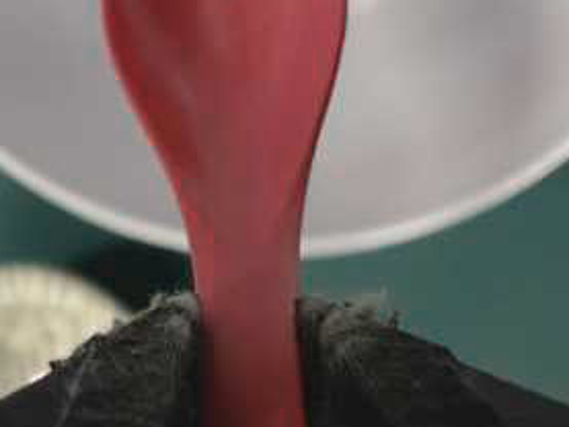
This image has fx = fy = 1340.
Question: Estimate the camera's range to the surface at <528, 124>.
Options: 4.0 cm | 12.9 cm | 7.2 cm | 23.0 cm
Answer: 23.0 cm

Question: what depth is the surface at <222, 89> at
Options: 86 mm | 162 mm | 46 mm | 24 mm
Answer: 162 mm

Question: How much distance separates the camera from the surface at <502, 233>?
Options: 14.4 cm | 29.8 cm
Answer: 29.8 cm

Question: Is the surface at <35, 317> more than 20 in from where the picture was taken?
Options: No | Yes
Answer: No

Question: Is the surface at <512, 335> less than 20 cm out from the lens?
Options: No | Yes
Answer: No

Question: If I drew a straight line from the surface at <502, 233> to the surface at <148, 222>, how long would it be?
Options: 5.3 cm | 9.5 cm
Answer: 9.5 cm

